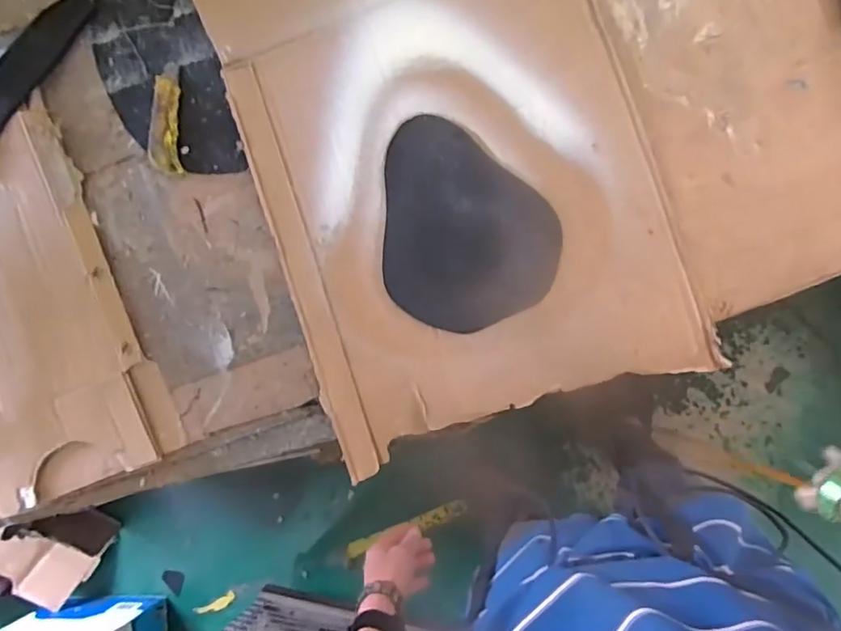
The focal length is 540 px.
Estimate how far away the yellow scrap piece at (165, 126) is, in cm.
69.2
